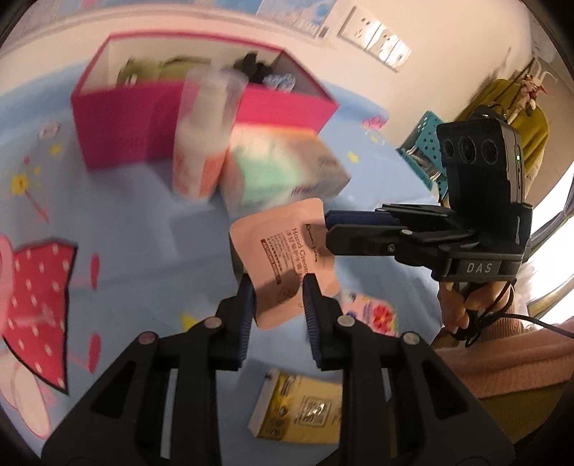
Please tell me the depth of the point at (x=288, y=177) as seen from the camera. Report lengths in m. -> 0.18 m.
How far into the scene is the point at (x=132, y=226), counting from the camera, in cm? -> 16 cm.
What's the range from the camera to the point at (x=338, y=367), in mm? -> 65 mm.
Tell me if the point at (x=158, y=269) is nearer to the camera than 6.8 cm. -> No.
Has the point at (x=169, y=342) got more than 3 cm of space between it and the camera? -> Yes.
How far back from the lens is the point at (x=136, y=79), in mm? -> 181 mm.
